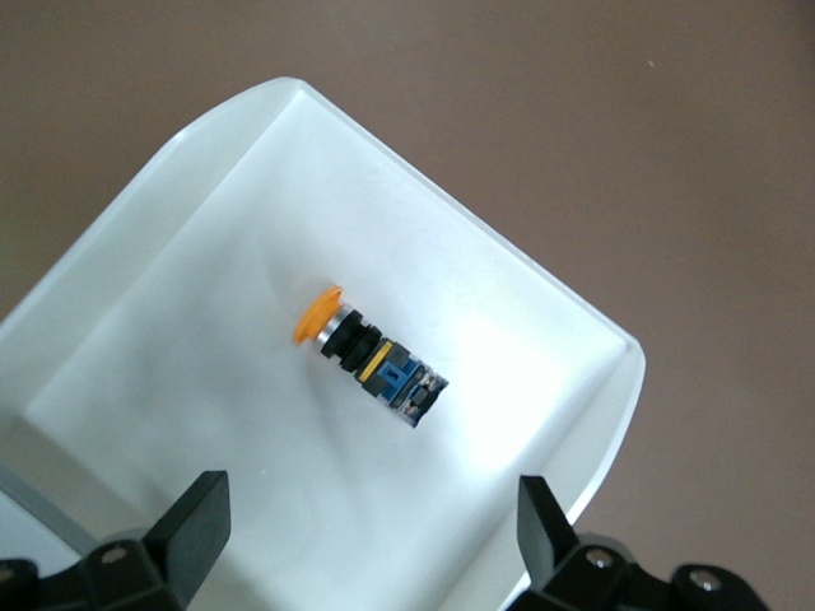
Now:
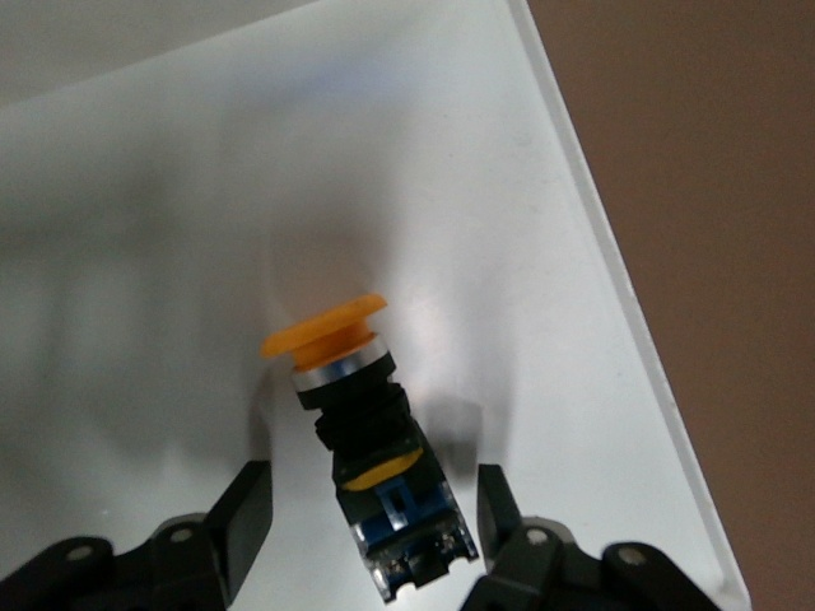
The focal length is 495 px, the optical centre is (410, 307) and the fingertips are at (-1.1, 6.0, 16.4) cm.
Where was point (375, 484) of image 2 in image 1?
[374, 369]
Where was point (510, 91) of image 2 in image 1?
[352, 150]
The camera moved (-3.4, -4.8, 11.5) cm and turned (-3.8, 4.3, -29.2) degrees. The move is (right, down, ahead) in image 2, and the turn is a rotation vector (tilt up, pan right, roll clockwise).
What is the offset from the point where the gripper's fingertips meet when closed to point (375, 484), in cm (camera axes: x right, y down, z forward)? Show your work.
Match in image 1: (374, 369)
Lens distortion: small
With the camera's turn undone = (374, 369) rotated by (3.8, -4.3, 29.2) degrees = (320, 303)
Parallax in y = 303 - 484 = -181 px
Pixels from centre = 303 - 307 = -4 px
Depth = (focal length × move down - pixels from centre × move ahead) / parallax = (495 × (-4.8) - (-4) × 11.5) / (-181) = (-2376 - (-46)) / (-181) = -2330 / (-181) = 12.9 cm
Right of the camera = (x - centre x) × depth / focal length = (375 - 410) × 12.9 / 495 = -0.9 cm
Down from the camera = (y - centre y) × depth / focal length = (484 - 307) × 12.9 / 495 = 4.6 cm
Offset = (right, down, depth) - fingertips = (-0.9, 4.6, 12.9) - (-1.1, 6.0, 16.4) = (0.2, -1.4, -3.5) cm
Between the fingers? maybe
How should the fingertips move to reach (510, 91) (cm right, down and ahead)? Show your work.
Match in image 1: (352, 150)
Lens distortion: small
With the camera's turn undone = (352, 150) rotated by (3.8, -4.3, 29.2) degrees = (409, 95)
Parallax in x = 409 - 510 = -101 px
Pixels from centre = 409 - 410 = -1 px
Depth = (focal length × move right - pixels from centre × move ahead) / parallax = (495 × (-3.4) - (-1) × 11.5) / (-101) = (-1683 - (-11.5)) / (-101) = -1671.5 / (-101) = 16.5 cm
Right of the camera = (x - centre x) × depth / focal length = (510 - 410) × 16.5 / 495 = 3.3 cm
Down from the camera = (y - centre y) × depth / focal length = (91 - 307) × 16.5 / 495 = -7.2 cm
Offset = (right, down, depth) - fingertips = (3.3, -7.2, 16.5) - (-1.1, 6.0, 16.4) = (4.4, -13.2, 0.1) cm
Between the fingers? no
